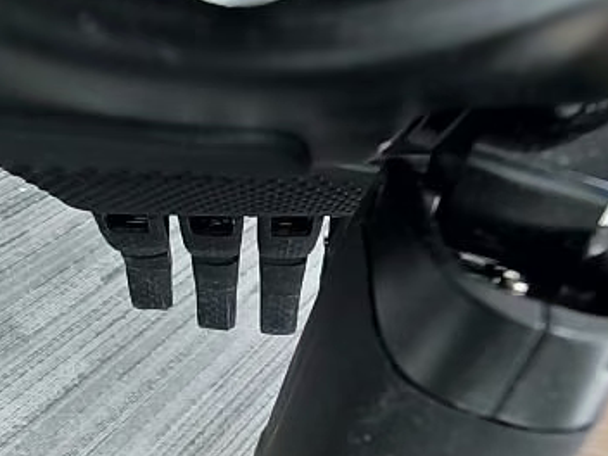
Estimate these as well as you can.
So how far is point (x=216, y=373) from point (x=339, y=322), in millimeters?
646 millimeters
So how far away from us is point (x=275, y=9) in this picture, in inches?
1.9 inches
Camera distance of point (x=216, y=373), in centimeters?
66.8 centimeters
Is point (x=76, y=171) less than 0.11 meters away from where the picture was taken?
yes
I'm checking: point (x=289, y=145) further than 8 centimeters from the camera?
no
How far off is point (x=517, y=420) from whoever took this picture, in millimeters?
53 millimeters
